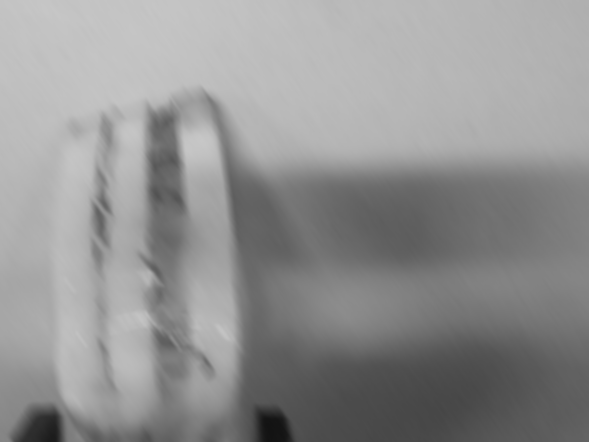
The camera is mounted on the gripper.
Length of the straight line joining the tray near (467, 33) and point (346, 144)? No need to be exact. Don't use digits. five centimetres
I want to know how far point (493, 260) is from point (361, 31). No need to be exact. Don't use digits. nine centimetres
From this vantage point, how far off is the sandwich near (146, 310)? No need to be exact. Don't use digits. fifteen centimetres
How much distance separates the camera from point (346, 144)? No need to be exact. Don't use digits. twenty-one centimetres
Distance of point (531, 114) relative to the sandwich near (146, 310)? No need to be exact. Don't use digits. thirteen centimetres
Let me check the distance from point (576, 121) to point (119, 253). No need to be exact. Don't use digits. fourteen centimetres
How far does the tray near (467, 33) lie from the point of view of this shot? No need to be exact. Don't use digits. twenty centimetres
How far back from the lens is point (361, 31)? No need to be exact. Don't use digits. twenty centimetres
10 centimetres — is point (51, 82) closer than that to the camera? no
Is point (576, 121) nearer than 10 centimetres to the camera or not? no
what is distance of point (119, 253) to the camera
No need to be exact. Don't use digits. sixteen centimetres
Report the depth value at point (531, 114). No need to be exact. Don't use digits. twenty-one centimetres
